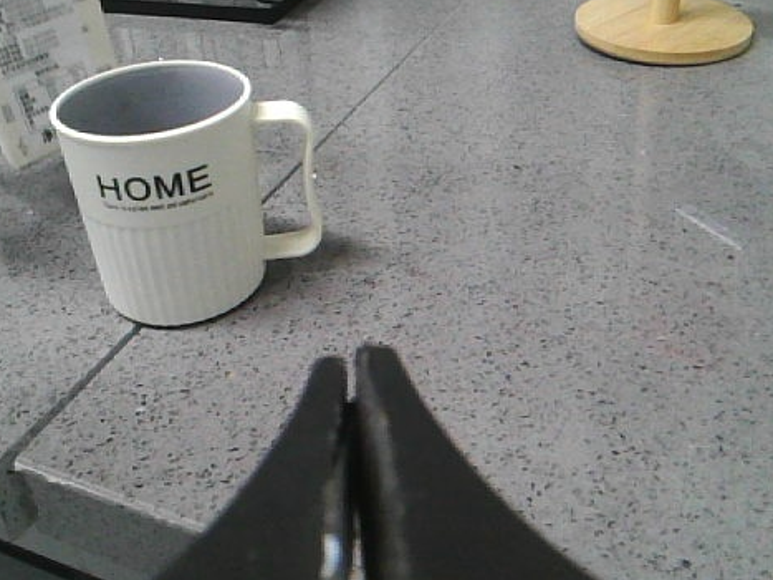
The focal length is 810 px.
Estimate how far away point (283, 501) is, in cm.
7.6
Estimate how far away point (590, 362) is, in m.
0.33
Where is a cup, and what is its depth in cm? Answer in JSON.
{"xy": [156, 136], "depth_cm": 31.3}
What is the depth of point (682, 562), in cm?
25.2
